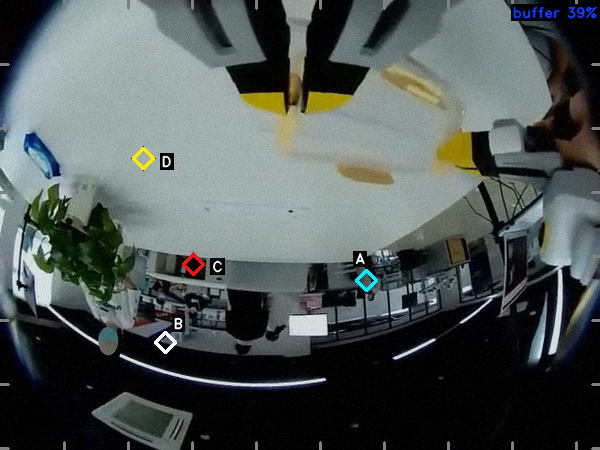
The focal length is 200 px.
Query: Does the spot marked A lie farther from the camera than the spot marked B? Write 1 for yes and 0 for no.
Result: 0
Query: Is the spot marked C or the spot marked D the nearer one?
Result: spot marked D
